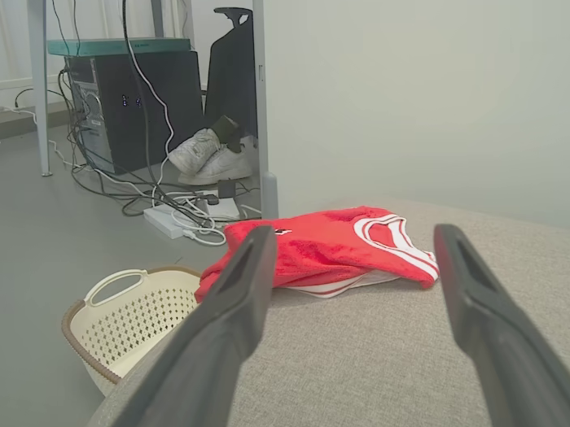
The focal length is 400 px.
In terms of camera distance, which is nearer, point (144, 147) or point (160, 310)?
point (160, 310)

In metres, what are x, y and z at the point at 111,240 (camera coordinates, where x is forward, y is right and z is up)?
(1.333, -0.519, -0.082)

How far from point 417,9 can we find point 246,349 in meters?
0.819

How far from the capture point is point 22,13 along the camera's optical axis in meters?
2.438

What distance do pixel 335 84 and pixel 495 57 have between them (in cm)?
34.1

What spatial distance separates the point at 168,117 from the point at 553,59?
1.468 metres

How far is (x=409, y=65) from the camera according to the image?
30.70 inches

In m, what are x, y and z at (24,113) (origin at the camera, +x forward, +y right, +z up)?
(2.535, -1.470, 0.574)

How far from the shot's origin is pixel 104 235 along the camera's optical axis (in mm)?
1366

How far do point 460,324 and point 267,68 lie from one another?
954 millimetres

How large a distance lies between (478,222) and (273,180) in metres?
0.654

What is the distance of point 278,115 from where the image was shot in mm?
994

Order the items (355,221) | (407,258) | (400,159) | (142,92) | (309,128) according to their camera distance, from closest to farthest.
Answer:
1. (407,258)
2. (355,221)
3. (400,159)
4. (309,128)
5. (142,92)

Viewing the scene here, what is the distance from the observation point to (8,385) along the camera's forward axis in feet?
2.794

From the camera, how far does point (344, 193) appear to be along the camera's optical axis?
977 millimetres

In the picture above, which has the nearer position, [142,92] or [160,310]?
[160,310]

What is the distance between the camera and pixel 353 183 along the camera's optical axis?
95.3cm

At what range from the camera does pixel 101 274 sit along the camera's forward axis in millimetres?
1159

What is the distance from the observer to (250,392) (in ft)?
0.963

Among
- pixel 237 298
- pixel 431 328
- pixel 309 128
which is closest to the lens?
pixel 237 298

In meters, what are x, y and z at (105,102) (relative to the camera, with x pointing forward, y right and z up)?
(1.653, -0.673, 0.423)

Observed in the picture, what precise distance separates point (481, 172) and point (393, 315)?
567 mm
